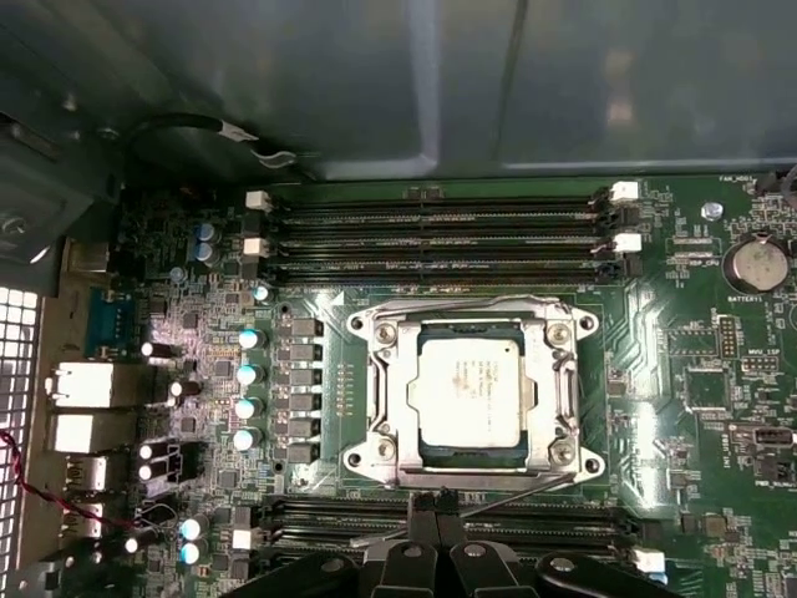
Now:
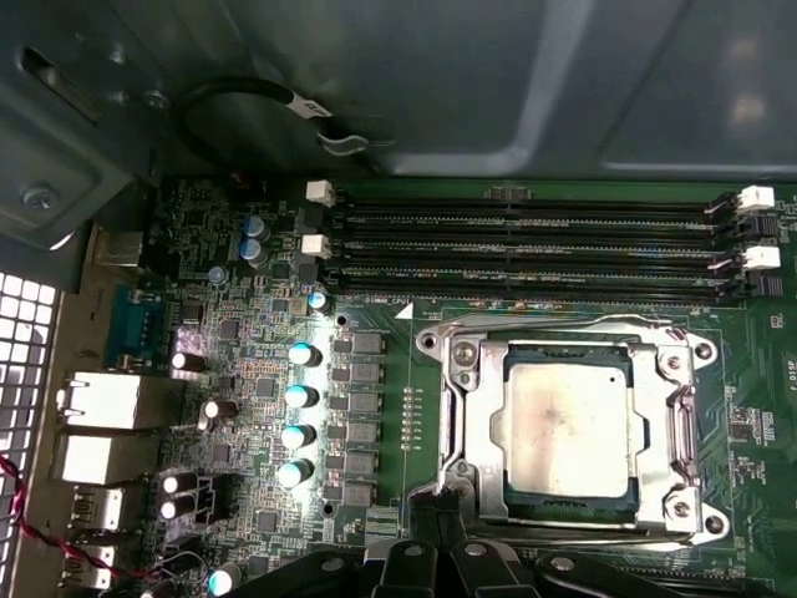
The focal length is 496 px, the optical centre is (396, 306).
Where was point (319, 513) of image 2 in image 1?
[271, 471]
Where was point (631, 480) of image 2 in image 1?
[523, 432]
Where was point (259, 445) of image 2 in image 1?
[219, 417]
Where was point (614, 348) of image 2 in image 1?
[511, 323]
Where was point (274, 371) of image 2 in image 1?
[229, 355]
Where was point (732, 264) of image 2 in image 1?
[605, 249]
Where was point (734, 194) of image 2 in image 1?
[607, 189]
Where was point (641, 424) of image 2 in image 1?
[532, 386]
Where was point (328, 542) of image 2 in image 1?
[279, 493]
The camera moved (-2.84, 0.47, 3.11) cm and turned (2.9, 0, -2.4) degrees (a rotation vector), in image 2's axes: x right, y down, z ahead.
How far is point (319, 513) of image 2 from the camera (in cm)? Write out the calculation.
In image 1: (271, 471)
Lens distortion: small
Corrected for the turn = (271, 471) rotated by (-2.9, 0, 2.4) degrees = (261, 494)
Disparity in x = 261 - 319 = -58 px
Pixels from centre = 261 - 396 = -135 px
Depth = (focal length · move right - pixels from centre · move ahead) / disparity = (496 · (-2.84) - (-135) · 3.11) / (-58) = (-1408.64 - (-419.85)) / (-58) = -988.79 / (-58) = 17.0 cm
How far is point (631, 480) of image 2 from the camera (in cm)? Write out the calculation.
In image 1: (523, 432)
Lens distortion: small
Corrected for the turn = (523, 432) rotated by (-2.9, 0, 2.4) degrees = (519, 464)
Disparity in x = 519 - 631 = -112 px
Pixels from centre = 519 - 396 = 123 px
Depth = (focal length · move right - pixels from centre · move ahead) / disparity = (496 · (-2.84) - 123 · 3.11) / (-112) = (-1408.64 - 382.53) / (-112) = -1791.17 / (-112) = 16.0 cm
